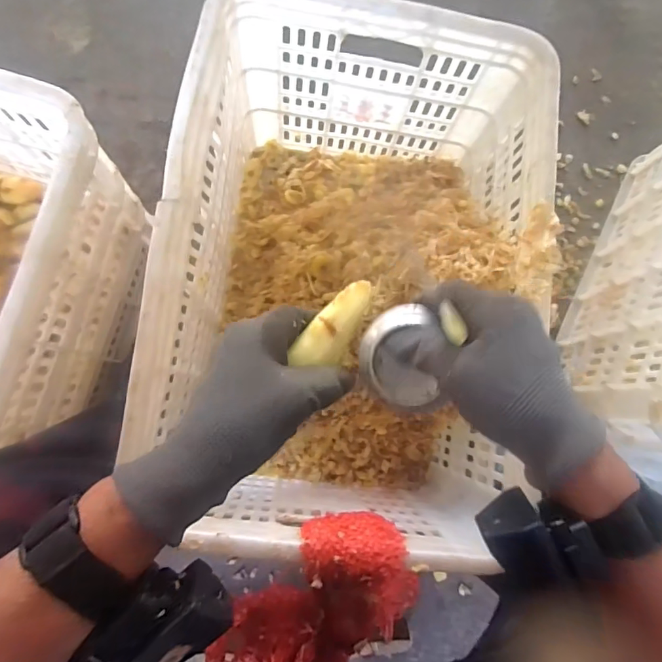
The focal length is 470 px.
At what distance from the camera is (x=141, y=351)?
38.9 cm

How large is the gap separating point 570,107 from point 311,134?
0.46 meters

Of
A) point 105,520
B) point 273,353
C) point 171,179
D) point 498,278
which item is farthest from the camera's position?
point 498,278

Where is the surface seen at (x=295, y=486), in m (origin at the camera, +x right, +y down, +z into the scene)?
(-0.045, 0.200, 0.606)

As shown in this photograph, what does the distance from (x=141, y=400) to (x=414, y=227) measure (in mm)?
359

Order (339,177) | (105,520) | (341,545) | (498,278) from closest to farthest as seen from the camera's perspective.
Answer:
(105,520), (341,545), (498,278), (339,177)

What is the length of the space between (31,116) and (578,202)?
0.77 metres

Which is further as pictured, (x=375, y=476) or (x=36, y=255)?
(x=375, y=476)

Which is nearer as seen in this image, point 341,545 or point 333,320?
point 333,320

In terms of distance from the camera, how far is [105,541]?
214mm

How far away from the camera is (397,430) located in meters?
0.62

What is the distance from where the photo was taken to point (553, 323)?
0.74 metres

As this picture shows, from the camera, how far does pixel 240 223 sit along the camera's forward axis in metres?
0.68

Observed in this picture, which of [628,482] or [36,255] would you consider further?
[36,255]

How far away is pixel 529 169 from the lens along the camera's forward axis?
47.3 cm

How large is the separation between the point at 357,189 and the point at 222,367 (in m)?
0.52

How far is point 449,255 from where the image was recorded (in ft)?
1.58

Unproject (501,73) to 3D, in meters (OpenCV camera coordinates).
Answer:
(0.192, -0.289, 0.516)

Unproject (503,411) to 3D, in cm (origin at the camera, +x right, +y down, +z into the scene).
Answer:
(8.5, 3.9, 22.7)

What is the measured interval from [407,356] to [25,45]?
0.82 m

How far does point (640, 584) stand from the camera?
0.732ft

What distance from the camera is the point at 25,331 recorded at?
0.41 metres

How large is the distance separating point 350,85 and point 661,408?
0.49m
